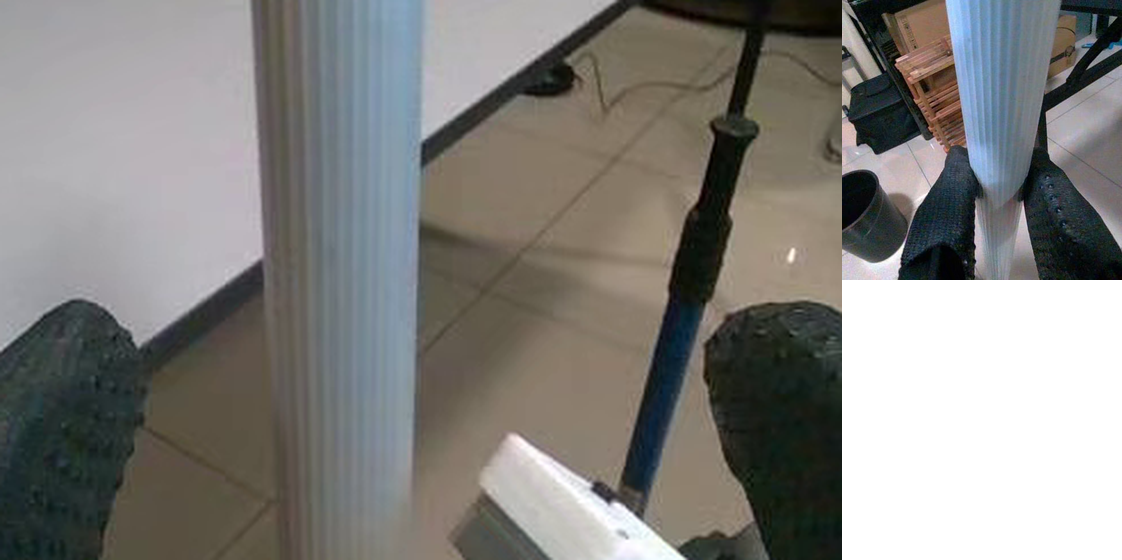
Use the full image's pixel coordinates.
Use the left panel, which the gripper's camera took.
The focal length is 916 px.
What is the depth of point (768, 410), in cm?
9.2
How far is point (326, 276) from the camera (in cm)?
9.4
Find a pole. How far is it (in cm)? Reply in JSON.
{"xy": [335, 194], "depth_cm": 9.0}
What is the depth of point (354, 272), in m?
0.094
